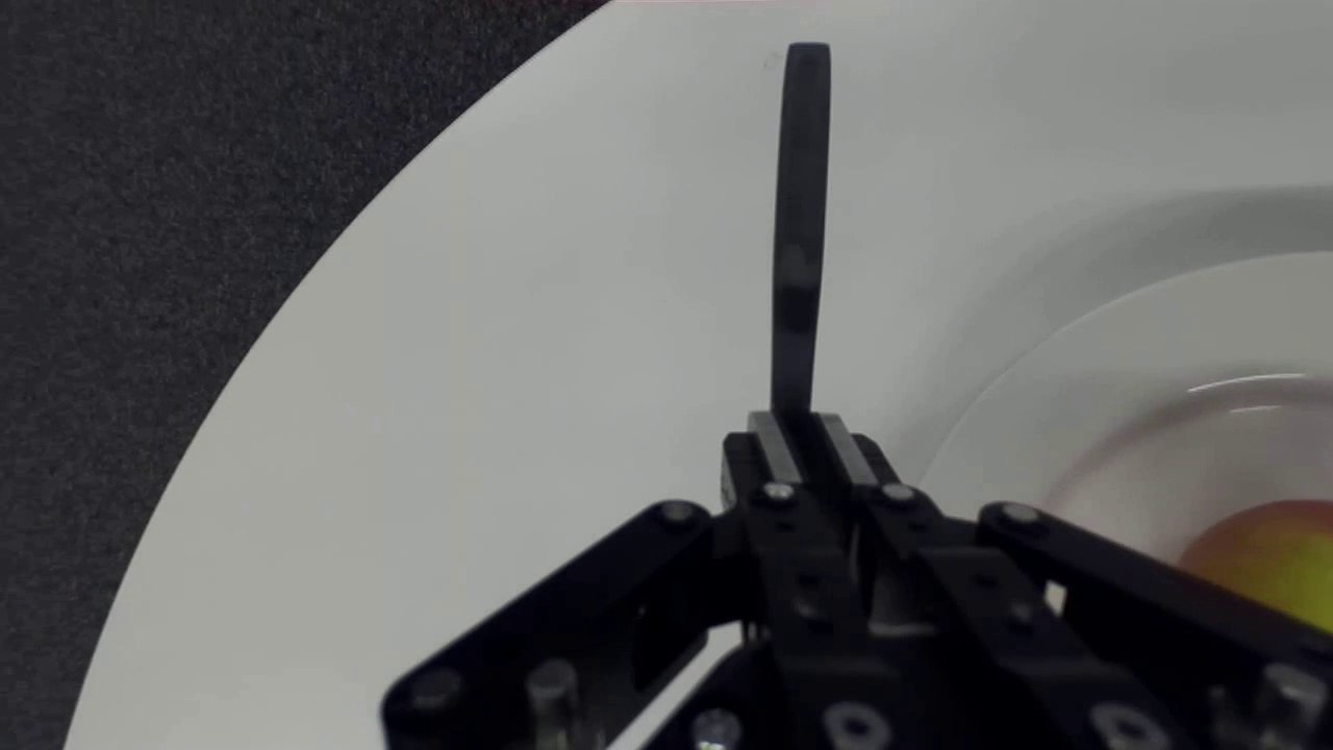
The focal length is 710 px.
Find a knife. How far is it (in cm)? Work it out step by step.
Position in the image: (801, 218)
Edges: (791, 413), (808, 43)
Apparent span = √((808 - 791)² + (413 - 43)²) = 370 px
Real span ≈ 8.4 cm
Depth = focal length · real span / apparent span = 710 · 8.4 / 370 = 16.1 cm
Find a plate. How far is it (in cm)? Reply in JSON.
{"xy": [1052, 376], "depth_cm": 24.0}
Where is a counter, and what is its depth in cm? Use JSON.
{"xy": [437, 417], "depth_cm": 32.2}
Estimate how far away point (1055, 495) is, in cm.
24.5
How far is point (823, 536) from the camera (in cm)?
10.9
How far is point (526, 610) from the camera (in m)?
0.096
